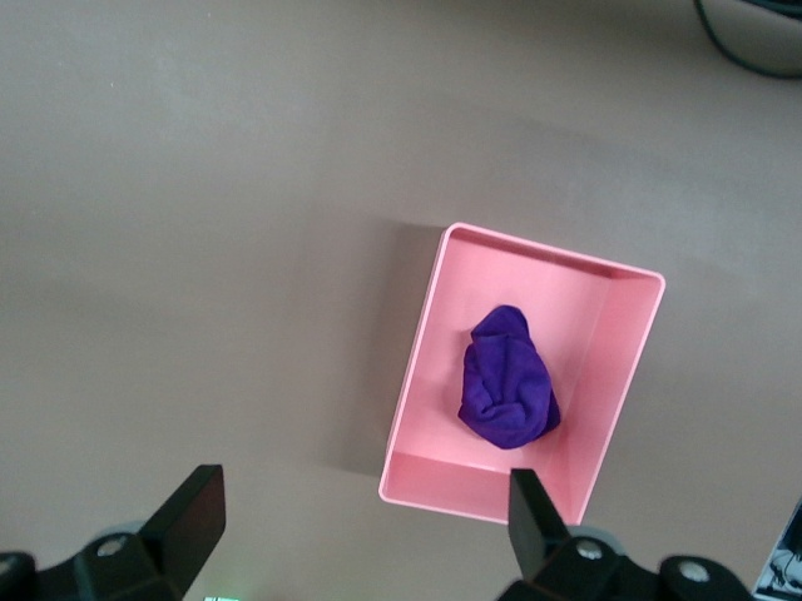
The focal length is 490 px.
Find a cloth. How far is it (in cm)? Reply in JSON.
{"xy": [506, 382], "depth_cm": 58.3}
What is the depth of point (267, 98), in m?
0.549
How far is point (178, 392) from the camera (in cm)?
61.7
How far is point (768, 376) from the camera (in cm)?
64.8
